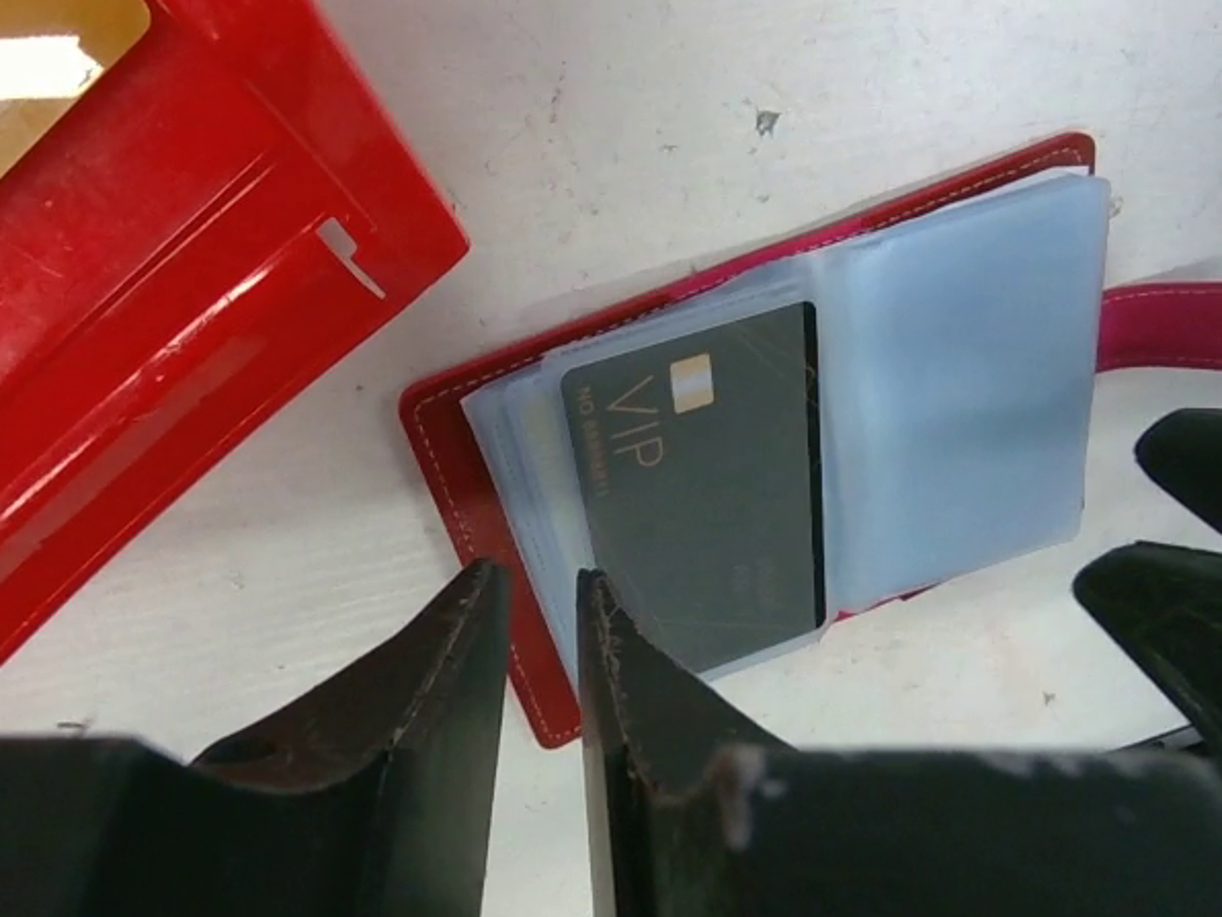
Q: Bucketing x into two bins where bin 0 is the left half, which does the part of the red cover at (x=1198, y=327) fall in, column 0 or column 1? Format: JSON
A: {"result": "column 1"}
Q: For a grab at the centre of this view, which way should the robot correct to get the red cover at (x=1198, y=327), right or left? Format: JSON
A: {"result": "right"}
